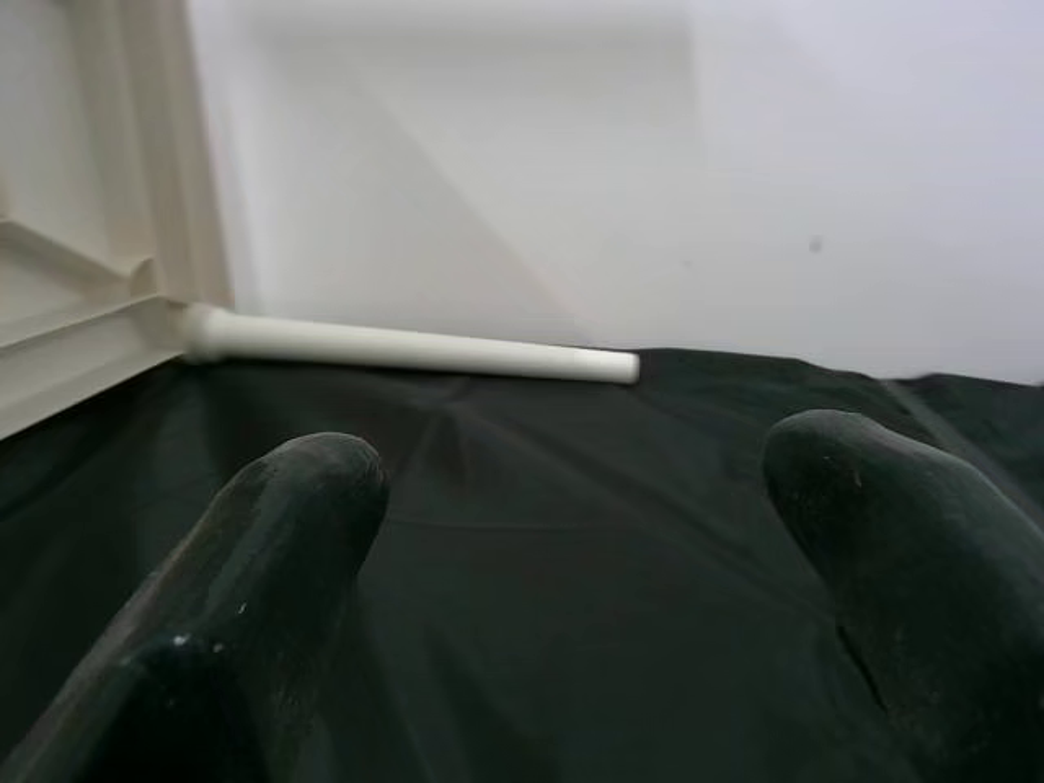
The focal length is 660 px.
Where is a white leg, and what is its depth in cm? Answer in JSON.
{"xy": [410, 345], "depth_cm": 57.4}
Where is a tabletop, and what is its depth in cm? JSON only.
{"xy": [100, 247], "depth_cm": 45.6}
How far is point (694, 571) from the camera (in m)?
0.351
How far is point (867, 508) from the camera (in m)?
0.078
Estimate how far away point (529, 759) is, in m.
0.246
